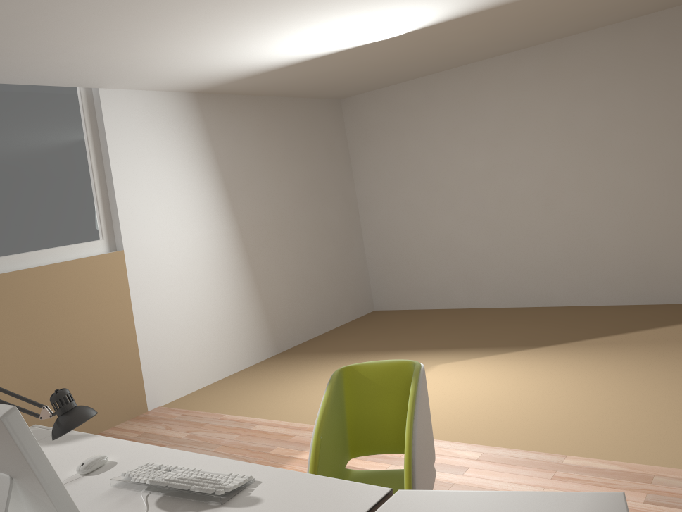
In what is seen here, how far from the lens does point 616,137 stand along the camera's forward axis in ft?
18.7

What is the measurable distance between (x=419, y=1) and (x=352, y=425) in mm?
2745

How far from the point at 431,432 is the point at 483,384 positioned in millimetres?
2289

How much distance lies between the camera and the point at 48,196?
467 cm

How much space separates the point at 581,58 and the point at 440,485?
4367 millimetres

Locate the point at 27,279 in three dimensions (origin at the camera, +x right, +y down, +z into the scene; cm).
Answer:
(-220, 16, 441)

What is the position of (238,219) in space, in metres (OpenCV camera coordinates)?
(-1.00, -0.36, 6.02)

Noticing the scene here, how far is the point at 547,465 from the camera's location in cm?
316

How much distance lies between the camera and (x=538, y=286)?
645 cm

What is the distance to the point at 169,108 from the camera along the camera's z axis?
544cm

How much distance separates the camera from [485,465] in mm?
3264

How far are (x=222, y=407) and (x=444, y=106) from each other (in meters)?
3.88

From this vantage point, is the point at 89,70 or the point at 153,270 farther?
the point at 153,270

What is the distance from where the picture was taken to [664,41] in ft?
17.4

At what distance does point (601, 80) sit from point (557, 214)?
1.36 metres

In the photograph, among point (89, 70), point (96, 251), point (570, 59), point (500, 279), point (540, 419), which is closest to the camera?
point (540, 419)

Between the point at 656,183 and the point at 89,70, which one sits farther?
the point at 656,183

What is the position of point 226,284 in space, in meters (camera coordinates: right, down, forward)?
(-1.07, 0.26, 5.87)

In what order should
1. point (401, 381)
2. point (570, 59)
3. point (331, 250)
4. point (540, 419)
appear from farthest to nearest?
point (331, 250) → point (570, 59) → point (540, 419) → point (401, 381)

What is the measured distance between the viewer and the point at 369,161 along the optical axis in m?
7.41

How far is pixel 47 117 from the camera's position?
15.3 feet

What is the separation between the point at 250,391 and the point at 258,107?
286 centimetres

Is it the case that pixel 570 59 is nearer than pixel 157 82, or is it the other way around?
pixel 157 82
